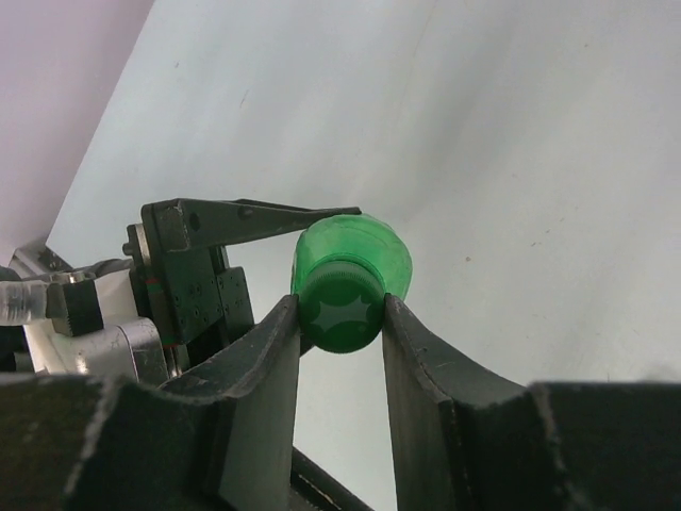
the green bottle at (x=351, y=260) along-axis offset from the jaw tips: 0.8 centimetres.
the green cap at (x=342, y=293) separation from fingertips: 1.7 centimetres.
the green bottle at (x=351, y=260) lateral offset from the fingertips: 0.3 centimetres to the right.
